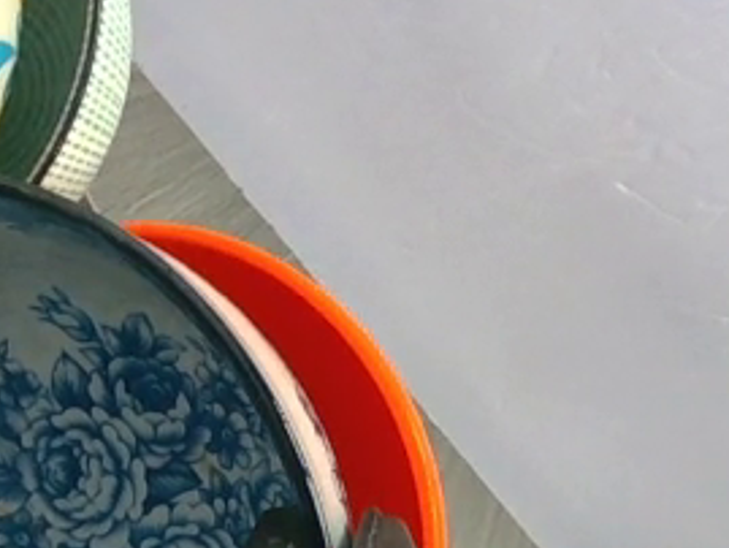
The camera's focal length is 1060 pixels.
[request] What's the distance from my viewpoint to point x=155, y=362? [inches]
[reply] 6 in.
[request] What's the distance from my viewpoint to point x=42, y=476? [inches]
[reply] 7 in.
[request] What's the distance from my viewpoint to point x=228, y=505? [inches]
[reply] 6 in.
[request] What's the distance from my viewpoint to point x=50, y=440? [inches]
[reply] 7 in.
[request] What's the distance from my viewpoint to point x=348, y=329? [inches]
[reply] 8 in.
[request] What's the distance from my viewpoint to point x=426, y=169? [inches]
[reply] 22 in.
